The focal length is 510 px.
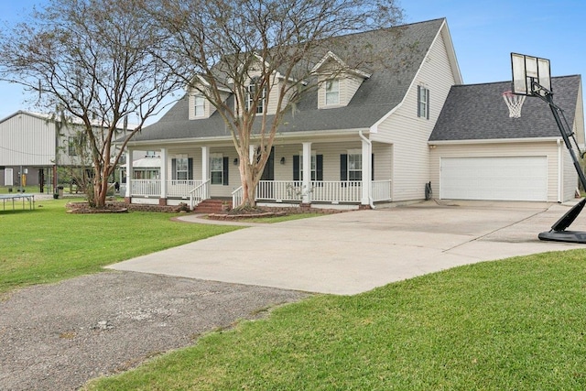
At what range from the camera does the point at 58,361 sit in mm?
4324

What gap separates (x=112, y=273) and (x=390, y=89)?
16.0 m

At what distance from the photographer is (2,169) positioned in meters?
51.8

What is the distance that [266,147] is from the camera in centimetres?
1850

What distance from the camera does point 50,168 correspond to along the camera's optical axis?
44.7 meters

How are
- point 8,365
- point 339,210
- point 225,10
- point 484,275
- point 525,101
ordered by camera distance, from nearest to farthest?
point 8,365 < point 484,275 < point 225,10 < point 339,210 < point 525,101

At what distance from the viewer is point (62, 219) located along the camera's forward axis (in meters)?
18.0

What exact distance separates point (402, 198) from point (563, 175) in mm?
6584

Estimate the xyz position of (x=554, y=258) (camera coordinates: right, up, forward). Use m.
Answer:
(3.86, -0.93, 7.57)

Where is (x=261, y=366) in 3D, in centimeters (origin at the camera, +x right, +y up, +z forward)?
(-25, -134, 400)

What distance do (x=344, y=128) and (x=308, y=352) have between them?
14912 millimetres

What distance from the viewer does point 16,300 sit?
252 inches

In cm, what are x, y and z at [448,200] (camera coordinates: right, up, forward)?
(708, -21, 2334)

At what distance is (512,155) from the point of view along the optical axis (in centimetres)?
2153

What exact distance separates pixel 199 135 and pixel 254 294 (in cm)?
1703

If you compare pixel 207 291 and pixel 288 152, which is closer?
pixel 207 291

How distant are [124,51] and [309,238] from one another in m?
13.4

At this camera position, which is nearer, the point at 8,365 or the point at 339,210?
the point at 8,365

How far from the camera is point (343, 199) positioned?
19.7 m

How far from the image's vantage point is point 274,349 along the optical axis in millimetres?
4328

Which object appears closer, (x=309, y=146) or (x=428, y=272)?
(x=428, y=272)

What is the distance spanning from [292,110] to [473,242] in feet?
40.9

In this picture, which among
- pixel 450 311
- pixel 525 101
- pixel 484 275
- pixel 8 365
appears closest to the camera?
pixel 8 365
